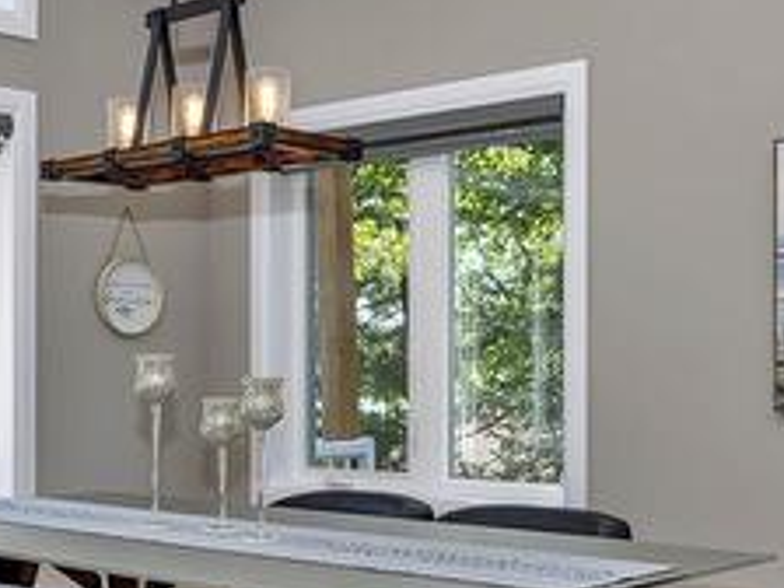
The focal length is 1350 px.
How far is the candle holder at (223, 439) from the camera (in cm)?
320.1
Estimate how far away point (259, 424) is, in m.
3.227
